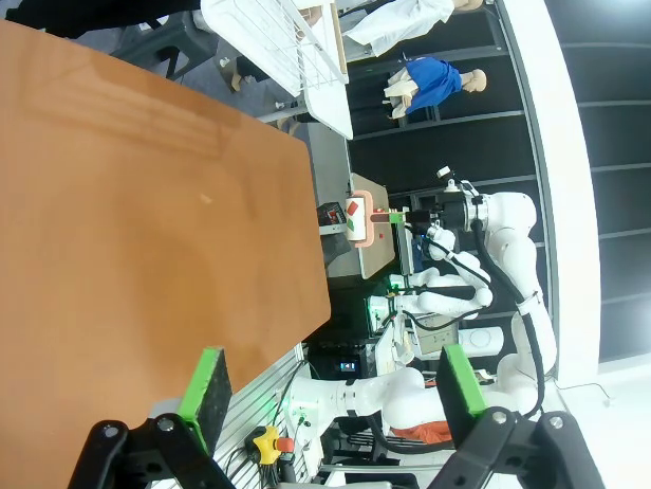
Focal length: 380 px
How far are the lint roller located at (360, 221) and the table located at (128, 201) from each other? 546 millimeters
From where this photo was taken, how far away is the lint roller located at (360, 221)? 901 millimeters
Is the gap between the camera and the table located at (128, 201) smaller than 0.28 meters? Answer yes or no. no
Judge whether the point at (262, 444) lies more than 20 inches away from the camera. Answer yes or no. yes
